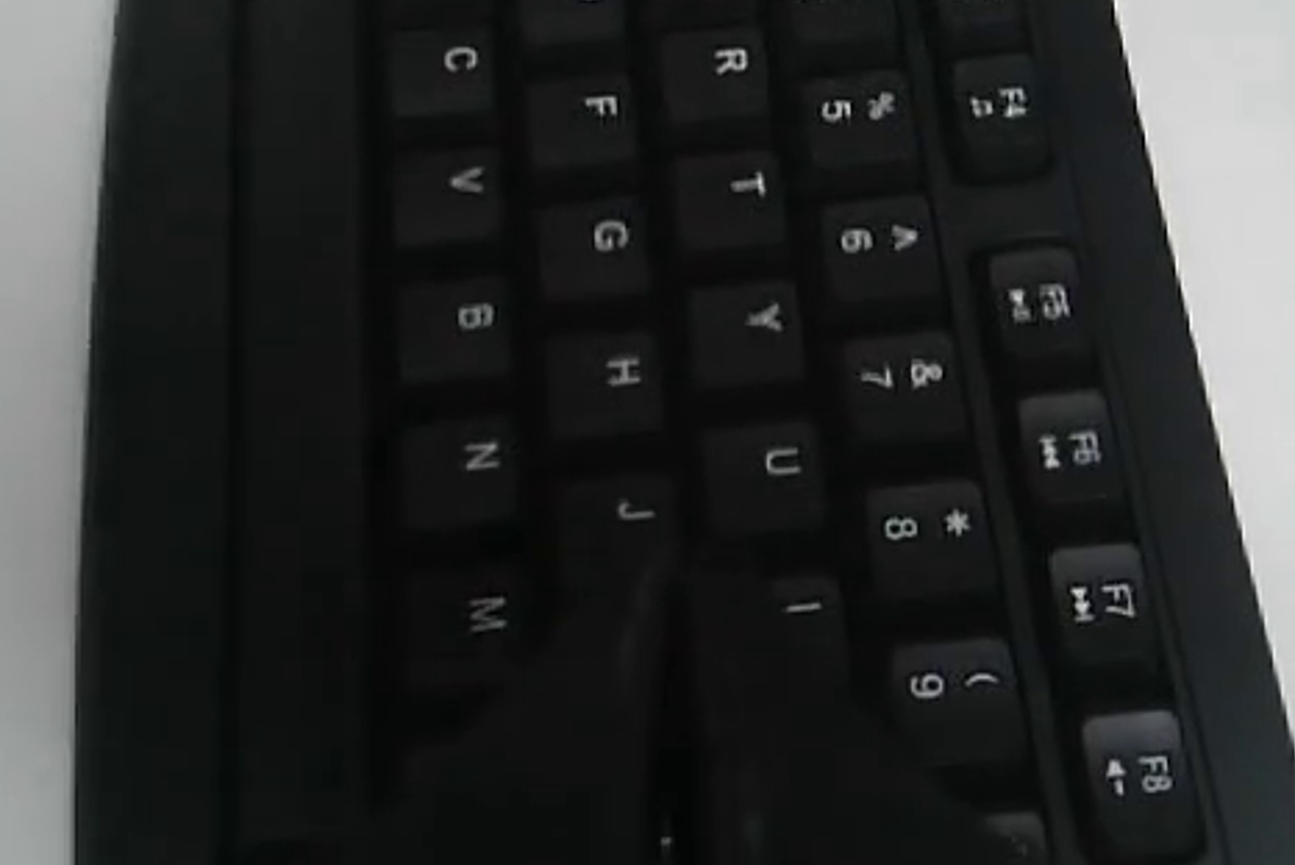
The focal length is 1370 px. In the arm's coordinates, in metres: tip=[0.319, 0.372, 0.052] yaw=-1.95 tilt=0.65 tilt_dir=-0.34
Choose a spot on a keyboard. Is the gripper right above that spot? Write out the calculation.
Keyboard: pixel (604, 143)
Going straight down, the gripper lands at: (670, 732)
Offset right in the image ≈ -0.009 m
Offset up in the image ≈ 0.076 m
Image right, in the arm's axes = (cos(yaw), sin(yaw)) = (cos(-1.95), sin(-1.95)) = (-0.370, -0.929)
Image up, in the arm's axes = (-sin(yaw), cos(yaw)) = (0.929, -0.370)
Move = offset right × image right + offset up × image up = -0.009 × (-0.370, -0.929) + 0.076 × (0.929, -0.370) = (0.074, -0.020) m
New position = tip + move = (0.319, 0.372) + (0.074, -0.020) = (0.393, 0.352) m
Length of the move = √(0.074² + (-0.020)²) = 0.077 m
Lined up (within 0.02 m)? 0.077 ≥ 0.02, so no
